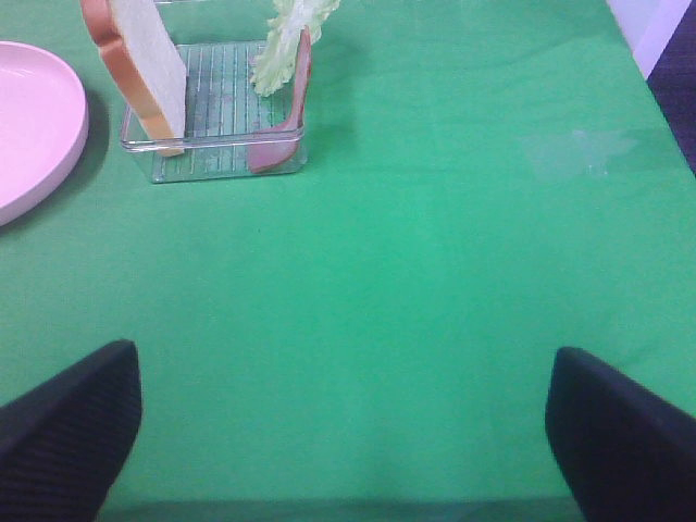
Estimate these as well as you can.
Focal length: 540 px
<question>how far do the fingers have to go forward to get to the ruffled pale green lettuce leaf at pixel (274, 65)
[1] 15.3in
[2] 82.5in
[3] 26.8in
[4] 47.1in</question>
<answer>1</answer>
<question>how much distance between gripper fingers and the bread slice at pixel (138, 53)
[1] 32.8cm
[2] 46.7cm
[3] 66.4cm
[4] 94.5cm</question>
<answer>1</answer>
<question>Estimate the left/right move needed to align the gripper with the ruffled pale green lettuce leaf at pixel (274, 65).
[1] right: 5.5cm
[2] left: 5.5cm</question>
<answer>2</answer>
